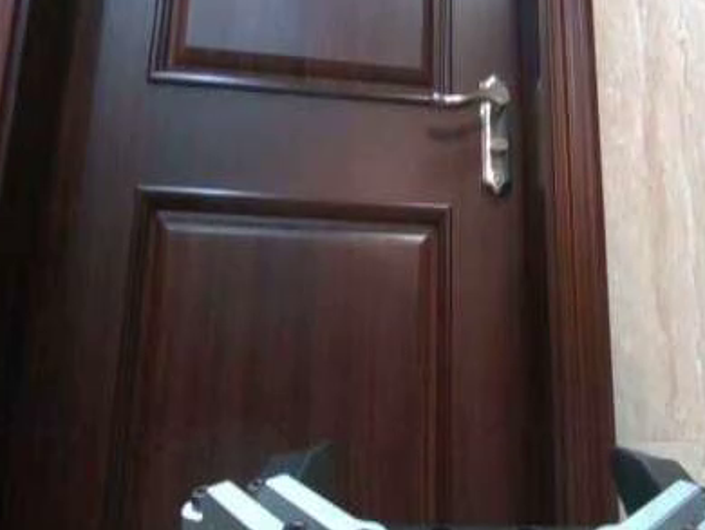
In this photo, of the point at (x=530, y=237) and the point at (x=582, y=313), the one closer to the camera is the point at (x=582, y=313).
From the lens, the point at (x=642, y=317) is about 73.8 cm away.
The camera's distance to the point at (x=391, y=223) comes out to 86.4 cm.
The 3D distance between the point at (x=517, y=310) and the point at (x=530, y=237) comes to 8.1 cm.
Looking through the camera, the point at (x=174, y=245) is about 86.0 cm away.
